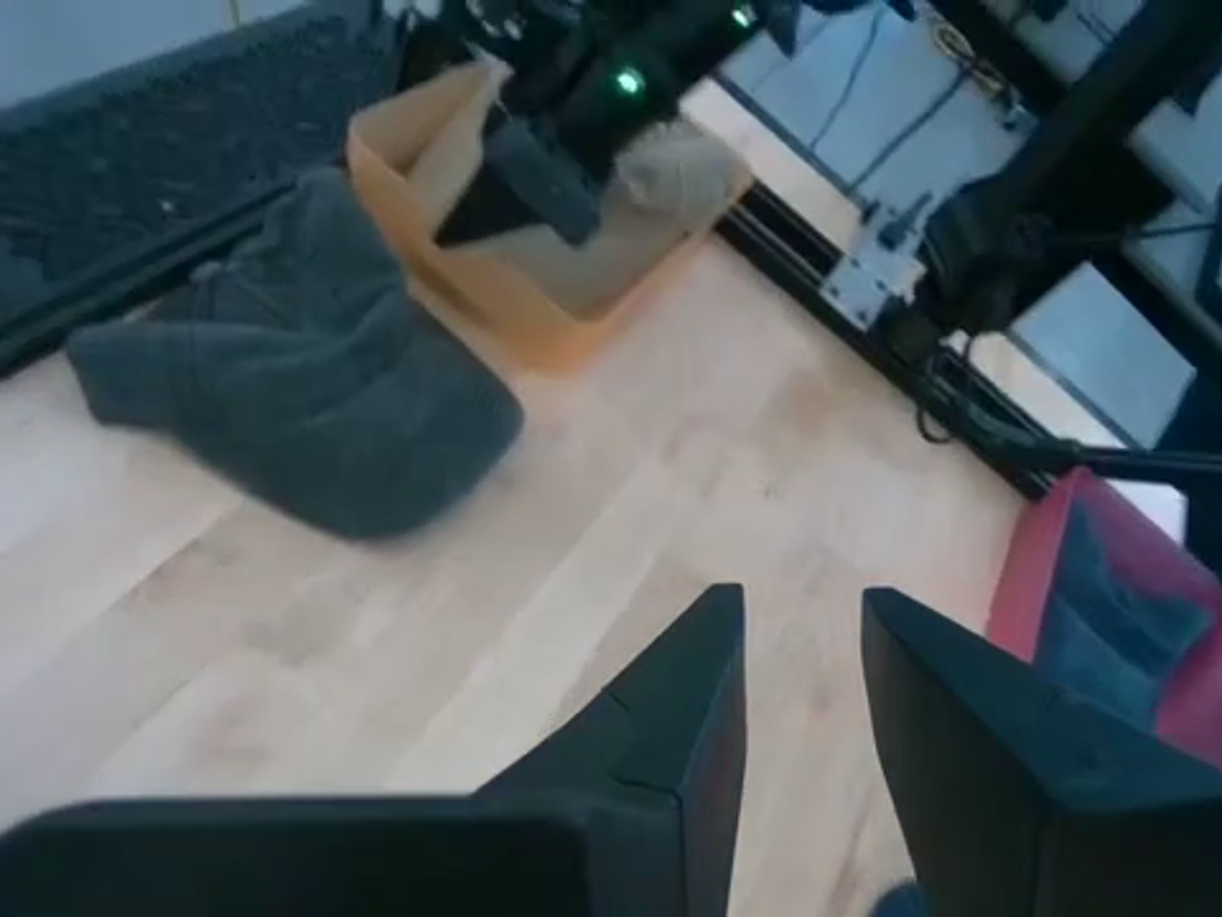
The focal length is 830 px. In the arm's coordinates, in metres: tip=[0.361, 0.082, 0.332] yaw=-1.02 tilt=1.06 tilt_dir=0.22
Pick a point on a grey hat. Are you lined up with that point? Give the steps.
Grey hat: pixel (288, 368)
Spot straight below the gripper: (352, 914)
Gap right in the image: about -0.093 m
Gap up in the image: about 0.223 m
Image right, in the arm's axes = (cos(yaw), sin(yaw)) = (cos(-1.02), sin(-1.02)) = (0.523, -0.852)
Image up, in the arm's axes = (-sin(yaw), cos(yaw)) = (0.852, 0.523)
Move = gap right * image right + gap up * image up = -0.093 * (0.523, -0.852) + 0.223 * (0.852, 0.523) = (0.141, 0.196) m
Goal = tip + move = (0.361, 0.082) + (0.141, 0.196) = (0.502, 0.278) m
Length of the move = sqrt(0.141^2 + 0.196^2) = 0.241 m
Lined up (within 0.02 m)? 0.241 >= 0.02, so no
